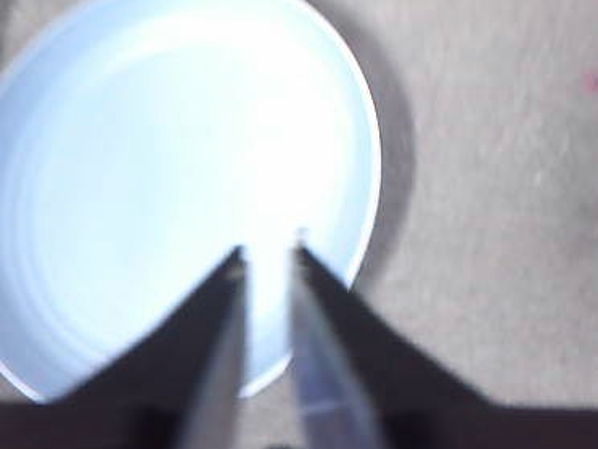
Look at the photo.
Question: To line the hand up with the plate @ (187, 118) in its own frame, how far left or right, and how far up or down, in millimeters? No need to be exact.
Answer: left: 40 mm, down: 51 mm

